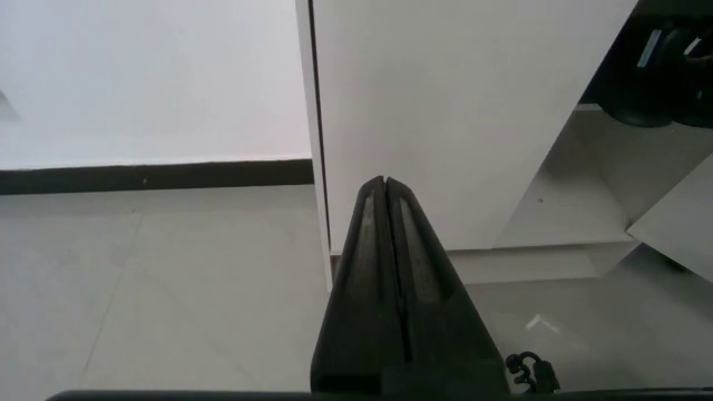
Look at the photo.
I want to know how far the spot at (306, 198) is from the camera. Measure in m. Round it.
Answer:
0.72 meters
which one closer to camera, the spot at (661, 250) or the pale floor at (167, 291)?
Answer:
the spot at (661, 250)
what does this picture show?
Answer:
a dark gripper points toward a white cabinet standing on a pale, shiny floor, with a white wall and dark baseboard on the left and some black items on the right.
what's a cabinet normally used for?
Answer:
storing things
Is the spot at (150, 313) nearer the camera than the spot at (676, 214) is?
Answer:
nope
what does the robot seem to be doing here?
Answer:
maybe opening or closing a cabinet
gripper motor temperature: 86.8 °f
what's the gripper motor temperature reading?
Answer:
the gripper motor temperature is 86.8 °f.
